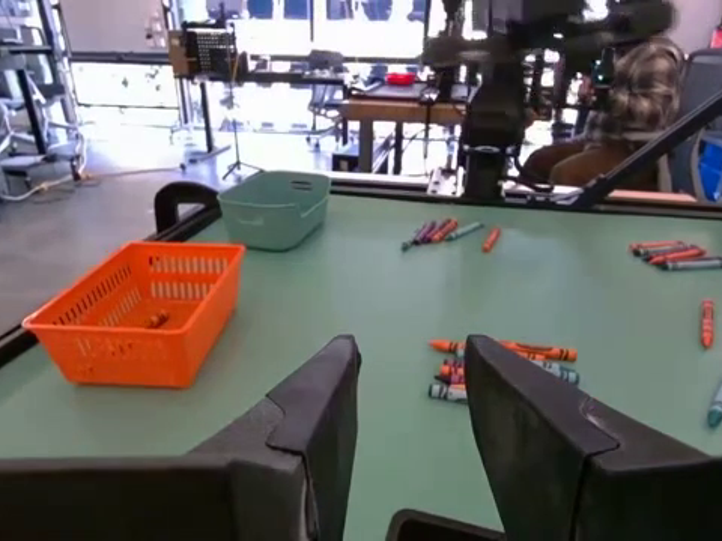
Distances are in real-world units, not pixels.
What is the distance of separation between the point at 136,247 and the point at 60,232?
113.84 inches

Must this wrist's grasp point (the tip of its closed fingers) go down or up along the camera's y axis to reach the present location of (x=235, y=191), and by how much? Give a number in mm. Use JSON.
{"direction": "up", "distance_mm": 126}

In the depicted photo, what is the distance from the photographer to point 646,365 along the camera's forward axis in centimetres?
39.1

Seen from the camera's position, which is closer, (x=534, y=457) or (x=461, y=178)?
(x=534, y=457)

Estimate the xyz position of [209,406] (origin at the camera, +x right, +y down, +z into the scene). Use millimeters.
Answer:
(-107, 96, 343)

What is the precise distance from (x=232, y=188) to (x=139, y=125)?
172.99 inches

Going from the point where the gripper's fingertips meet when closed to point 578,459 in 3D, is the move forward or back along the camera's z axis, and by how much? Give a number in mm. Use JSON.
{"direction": "back", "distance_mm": 50}

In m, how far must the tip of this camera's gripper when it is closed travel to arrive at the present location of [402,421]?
0.238

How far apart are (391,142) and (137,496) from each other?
2.898m

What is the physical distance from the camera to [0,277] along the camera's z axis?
2.334m

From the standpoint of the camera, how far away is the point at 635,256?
1.966 feet

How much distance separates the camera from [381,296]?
495mm

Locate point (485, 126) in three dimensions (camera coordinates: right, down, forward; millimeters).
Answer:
(172, -199, 674)

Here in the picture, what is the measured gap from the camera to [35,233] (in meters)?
2.882

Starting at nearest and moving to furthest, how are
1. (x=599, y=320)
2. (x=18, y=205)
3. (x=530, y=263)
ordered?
(x=599, y=320) → (x=530, y=263) → (x=18, y=205)

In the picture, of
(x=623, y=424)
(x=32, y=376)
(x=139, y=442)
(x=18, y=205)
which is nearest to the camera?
(x=623, y=424)

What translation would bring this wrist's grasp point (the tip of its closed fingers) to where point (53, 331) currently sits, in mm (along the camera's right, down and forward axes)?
(-219, 21, 220)

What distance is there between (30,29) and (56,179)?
1064mm

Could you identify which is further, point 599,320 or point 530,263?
point 530,263

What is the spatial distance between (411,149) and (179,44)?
188.7 centimetres

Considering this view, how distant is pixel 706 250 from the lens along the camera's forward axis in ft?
2.011

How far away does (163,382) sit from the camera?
354mm

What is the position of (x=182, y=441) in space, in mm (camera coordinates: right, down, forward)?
(-115, 110, 313)

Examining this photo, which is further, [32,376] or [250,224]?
[250,224]

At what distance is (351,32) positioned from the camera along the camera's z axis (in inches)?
140.81

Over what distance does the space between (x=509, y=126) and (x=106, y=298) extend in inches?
21.03

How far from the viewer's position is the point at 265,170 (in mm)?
722
